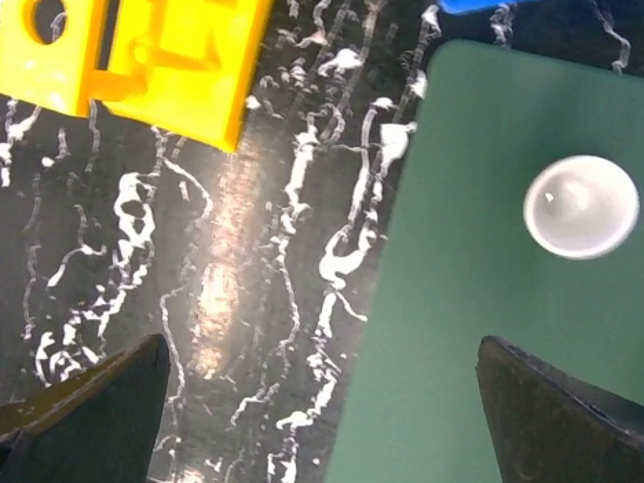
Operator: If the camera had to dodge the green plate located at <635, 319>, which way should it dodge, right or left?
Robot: Left
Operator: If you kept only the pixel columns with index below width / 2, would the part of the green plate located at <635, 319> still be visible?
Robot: No
